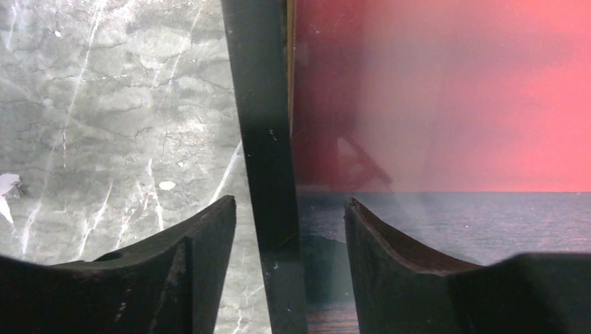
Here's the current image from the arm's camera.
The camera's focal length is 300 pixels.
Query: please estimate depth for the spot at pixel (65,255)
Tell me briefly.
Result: Maybe 0.177 metres.
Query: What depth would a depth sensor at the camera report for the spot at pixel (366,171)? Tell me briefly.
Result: I'd say 0.166 metres.
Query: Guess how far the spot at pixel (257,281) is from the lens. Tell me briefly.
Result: I'd say 0.196 metres.
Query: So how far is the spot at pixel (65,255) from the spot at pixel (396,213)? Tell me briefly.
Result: Best guess: 0.198 metres.
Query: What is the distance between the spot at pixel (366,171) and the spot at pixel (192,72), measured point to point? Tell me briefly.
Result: Estimated: 0.102 metres.
